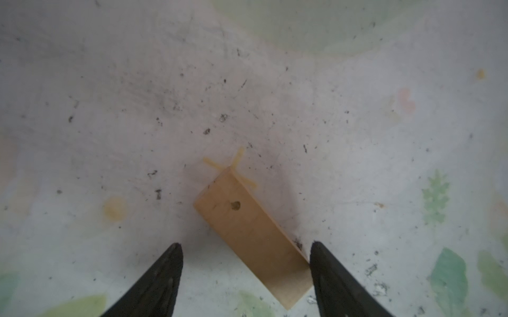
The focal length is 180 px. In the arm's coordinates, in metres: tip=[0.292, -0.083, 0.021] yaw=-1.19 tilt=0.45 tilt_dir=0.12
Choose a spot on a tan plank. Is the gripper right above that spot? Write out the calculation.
Tan plank: at (226, 205)
Spot straight below the gripper: (246, 255)
Offset right in the picture ≈ -0.011 m
Offset up in the picture ≈ 0.027 m
Picture right, in the arm's axes = (cos(yaw), sin(yaw)) = (cos(-1.19), sin(-1.19)) = (0.372, -0.928)
Picture up, in the arm's axes = (-sin(yaw), cos(yaw)) = (0.928, 0.372)
Move = offset right × picture right + offset up × picture up = -0.011 × (0.372, -0.928) + 0.027 × (0.928, 0.372) = (0.021, 0.020) m
New position = tip + move = (0.292, -0.083) + (0.021, 0.020) = (0.313, -0.063) m
Length of the move = √(0.021² + 0.020²) = 0.029 m
Lined up (within 0.02 m)? 0.029 ≥ 0.02, so no
